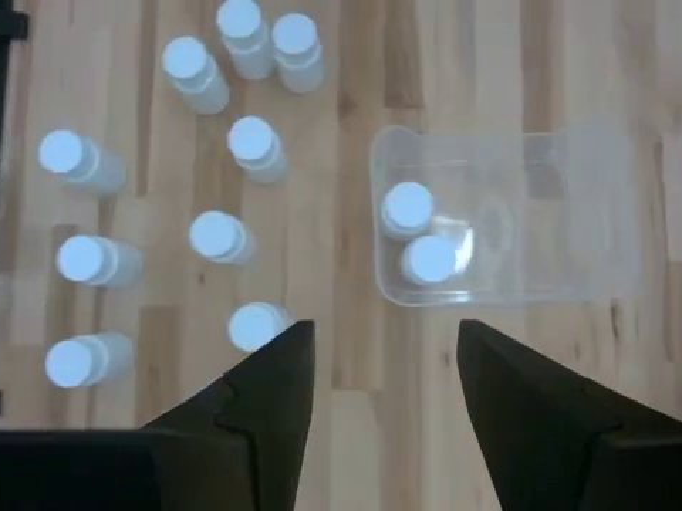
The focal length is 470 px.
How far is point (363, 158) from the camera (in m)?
0.433
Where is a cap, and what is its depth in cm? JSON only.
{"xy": [215, 234], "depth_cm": 35.5}
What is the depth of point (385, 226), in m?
0.374
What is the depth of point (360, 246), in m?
0.425
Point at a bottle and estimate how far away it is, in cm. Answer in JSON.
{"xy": [189, 64], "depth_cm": 36.9}
